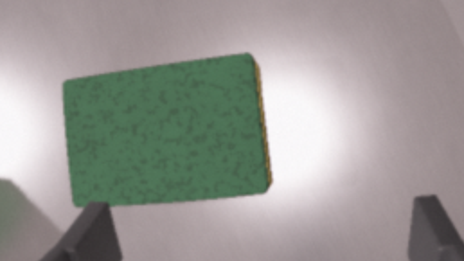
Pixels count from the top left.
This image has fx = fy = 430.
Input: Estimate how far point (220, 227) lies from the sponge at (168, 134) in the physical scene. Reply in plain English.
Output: The distance is about 6.3 cm.
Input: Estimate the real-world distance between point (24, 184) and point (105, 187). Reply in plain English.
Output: About 8.3 cm, straight-line.
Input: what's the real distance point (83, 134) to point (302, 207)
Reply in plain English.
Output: Straight line: 11.8 cm.
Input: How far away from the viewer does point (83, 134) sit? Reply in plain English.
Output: Approximately 20.8 cm.
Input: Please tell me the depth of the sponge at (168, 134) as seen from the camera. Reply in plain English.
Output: 20.0 cm, roughly.
